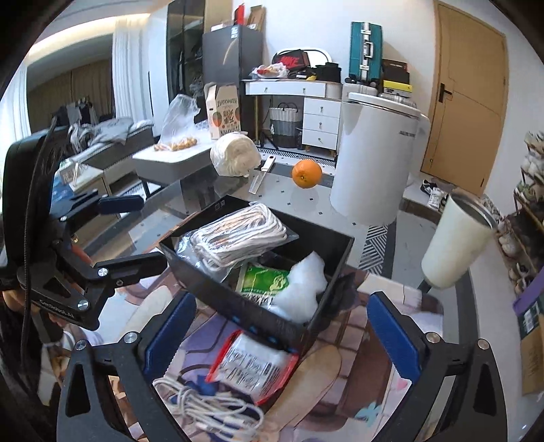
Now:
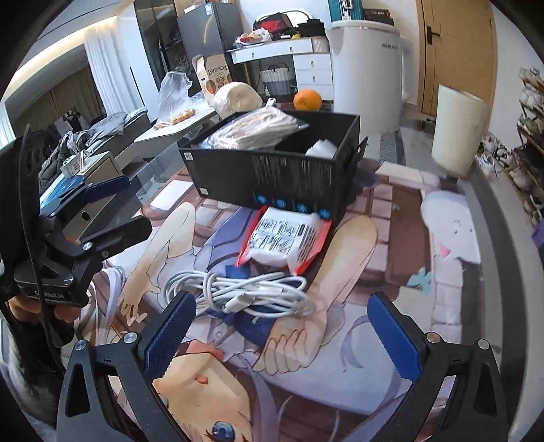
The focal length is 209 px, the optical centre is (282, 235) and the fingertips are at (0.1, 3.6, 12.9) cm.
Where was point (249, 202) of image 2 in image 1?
[224, 313]
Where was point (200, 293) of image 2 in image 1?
[174, 396]
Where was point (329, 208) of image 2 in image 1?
[298, 348]
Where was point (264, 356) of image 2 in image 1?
out of view
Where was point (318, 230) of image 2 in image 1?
[283, 368]
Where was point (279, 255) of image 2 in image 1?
[244, 390]
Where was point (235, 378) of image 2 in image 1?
out of view
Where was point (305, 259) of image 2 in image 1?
[266, 394]
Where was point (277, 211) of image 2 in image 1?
[248, 341]
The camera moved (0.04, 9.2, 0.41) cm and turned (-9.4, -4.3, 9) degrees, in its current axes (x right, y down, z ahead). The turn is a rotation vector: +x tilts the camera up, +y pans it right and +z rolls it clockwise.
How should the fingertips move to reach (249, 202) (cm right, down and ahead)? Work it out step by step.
Match in image 1: (224, 313)
Lens distortion: too large to triangulate
Estimated depth ~ 21.8 cm
Right of the camera = (x - centre x) * depth / focal length = (249 - 282) * 21.8 / 209 = -3.4 cm
Down from the camera = (y - centre y) * depth / focal length = (202 - 235) * 21.8 / 209 = -3.4 cm
From the fingertips = (right, down, depth) - fingertips = (-3.4, -3.4, 21.8) - (0.1, 3.6, 12.9) = (-3.5, -7.0, 8.9) cm
Between the fingers? no
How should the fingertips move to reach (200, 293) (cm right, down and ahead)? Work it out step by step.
Match in image 1: (174, 396)
Lens distortion: too large to triangulate
Estimated depth ~ 16.2 cm
Right of the camera ~ -6.9 cm
Down from the camera ~ 4.9 cm
From the fingertips = (right, down, depth) - fingertips = (-6.9, 4.9, 16.2) - (0.1, 3.6, 12.9) = (-7.0, 1.3, 3.3) cm
Between the fingers? no
